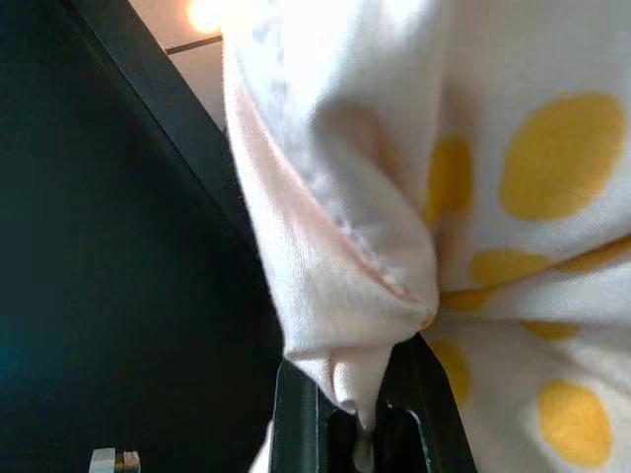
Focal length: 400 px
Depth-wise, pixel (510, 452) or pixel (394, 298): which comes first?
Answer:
pixel (394, 298)
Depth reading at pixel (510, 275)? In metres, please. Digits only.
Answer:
0.077
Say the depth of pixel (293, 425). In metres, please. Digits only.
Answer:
0.063
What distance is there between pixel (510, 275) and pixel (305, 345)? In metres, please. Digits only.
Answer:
0.042
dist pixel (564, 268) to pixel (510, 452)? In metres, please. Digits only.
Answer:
0.044
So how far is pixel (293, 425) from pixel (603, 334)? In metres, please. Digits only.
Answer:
0.060
